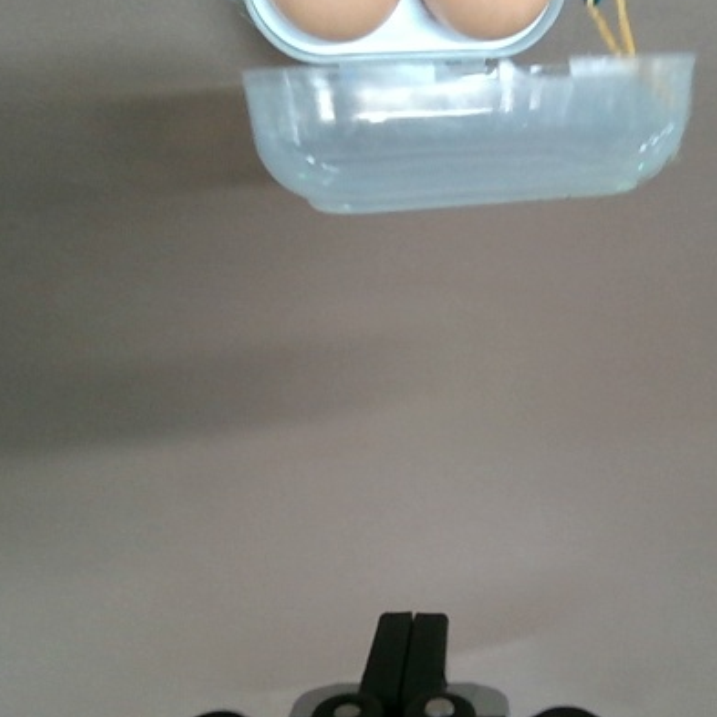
* **the lid at (424,134) breadth (inches):** 1
* **the lid at (424,134) depth from viewpoint (inches):** 6
* **the lid at (424,134) end-to-end length (inches):** 4
